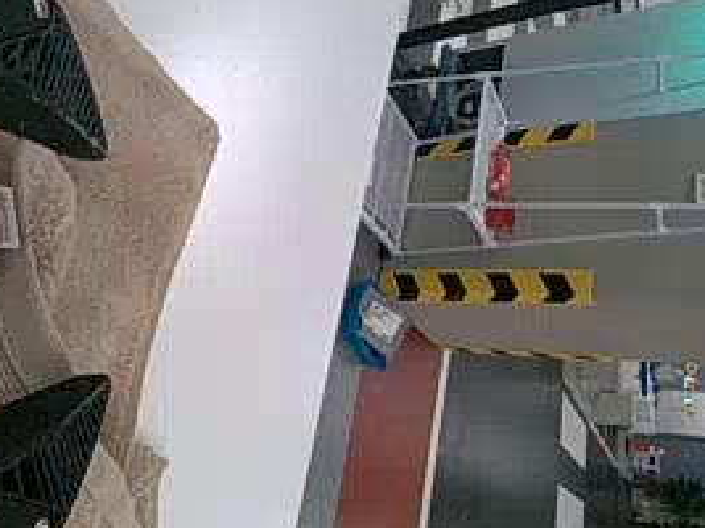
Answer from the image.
### Depth estimate for the spot at x=526, y=323, please. (in feet) Answer in JSON.
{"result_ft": 7.7}

### What is the distance between the camera and the spot at x=130, y=6 in feet? Answer in JSON.
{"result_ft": 1.0}

### Is the spot at x=133, y=75 more in the foreground than the spot at x=452, y=114? Answer in JSON.
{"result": true}

